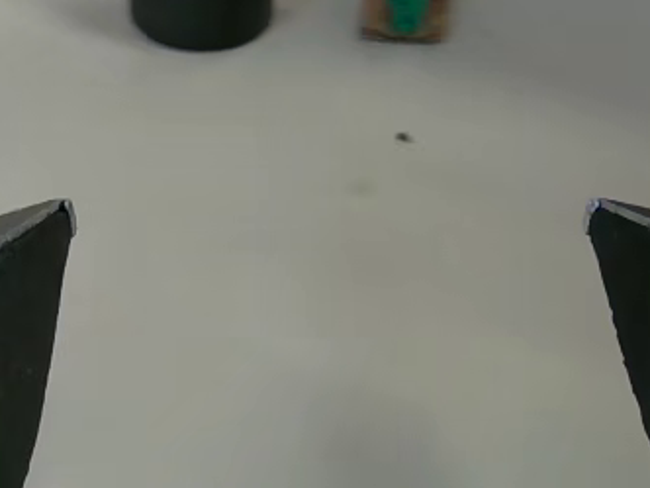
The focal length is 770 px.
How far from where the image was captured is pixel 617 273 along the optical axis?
0.315 ft

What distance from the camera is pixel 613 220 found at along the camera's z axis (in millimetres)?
97

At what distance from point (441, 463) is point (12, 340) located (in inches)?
3.56

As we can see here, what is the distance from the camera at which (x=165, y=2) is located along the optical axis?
22.4cm

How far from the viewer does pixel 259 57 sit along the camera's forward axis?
23.7cm

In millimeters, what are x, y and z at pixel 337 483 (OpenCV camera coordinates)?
(2, 42, 143)

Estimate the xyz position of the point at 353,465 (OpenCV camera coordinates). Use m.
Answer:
(0.005, 0.040, 0.145)

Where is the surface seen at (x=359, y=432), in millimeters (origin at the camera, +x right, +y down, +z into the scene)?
(6, 35, 149)

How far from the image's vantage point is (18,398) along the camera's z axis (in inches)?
3.12

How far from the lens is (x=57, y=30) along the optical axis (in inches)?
9.43

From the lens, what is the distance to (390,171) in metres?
0.205

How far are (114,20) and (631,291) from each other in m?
0.201

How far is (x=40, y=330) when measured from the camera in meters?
0.086

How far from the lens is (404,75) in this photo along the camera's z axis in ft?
0.773
